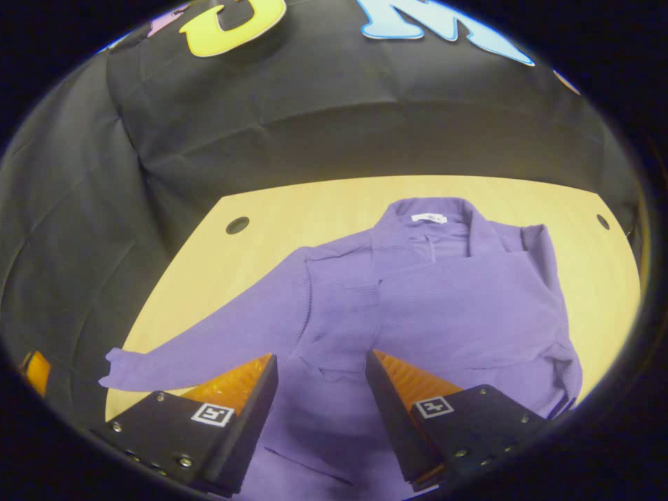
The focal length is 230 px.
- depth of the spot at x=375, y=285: 24.1 cm
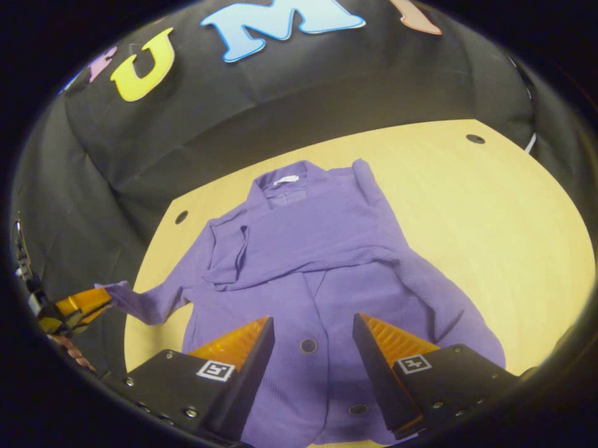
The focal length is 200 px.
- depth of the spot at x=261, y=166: 52.8 cm
